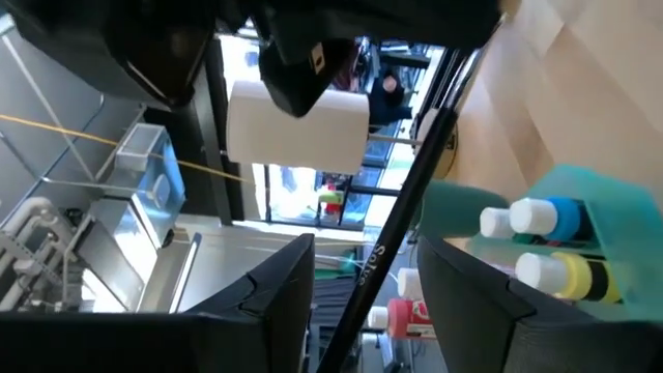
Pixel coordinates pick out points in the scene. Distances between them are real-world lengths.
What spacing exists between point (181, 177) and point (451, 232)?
4.503 meters

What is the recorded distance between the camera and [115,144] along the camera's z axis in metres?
3.550

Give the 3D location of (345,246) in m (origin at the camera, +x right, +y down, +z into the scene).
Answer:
(0.166, 0.858, 5.127)

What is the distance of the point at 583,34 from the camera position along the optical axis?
340 millimetres

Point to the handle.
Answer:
(399, 197)

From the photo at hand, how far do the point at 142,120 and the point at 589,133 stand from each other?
14.334ft

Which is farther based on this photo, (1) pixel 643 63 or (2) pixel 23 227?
(2) pixel 23 227

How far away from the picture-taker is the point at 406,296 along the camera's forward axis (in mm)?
318

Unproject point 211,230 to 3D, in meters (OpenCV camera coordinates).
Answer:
(-1.759, 0.583, 4.793)

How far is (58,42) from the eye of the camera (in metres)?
0.104

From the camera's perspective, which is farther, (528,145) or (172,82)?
(528,145)

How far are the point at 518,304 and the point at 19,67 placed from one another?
11.448 ft

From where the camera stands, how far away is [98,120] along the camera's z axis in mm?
3261

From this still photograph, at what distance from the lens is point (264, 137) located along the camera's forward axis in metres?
0.592

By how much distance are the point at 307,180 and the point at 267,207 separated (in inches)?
29.83

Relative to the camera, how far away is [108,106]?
3.335 m

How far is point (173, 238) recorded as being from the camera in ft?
14.999

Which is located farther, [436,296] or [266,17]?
[266,17]
